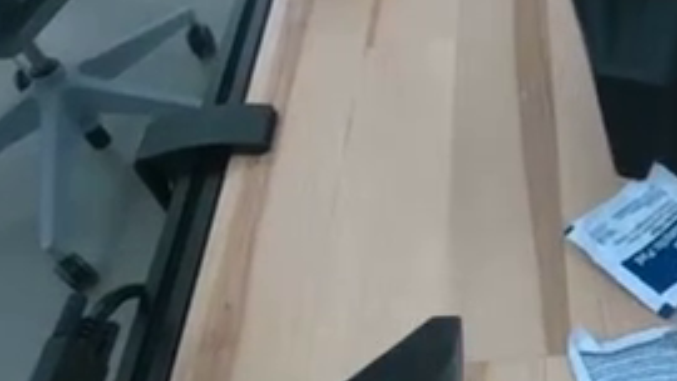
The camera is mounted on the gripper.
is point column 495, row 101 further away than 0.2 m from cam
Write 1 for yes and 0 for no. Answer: 1
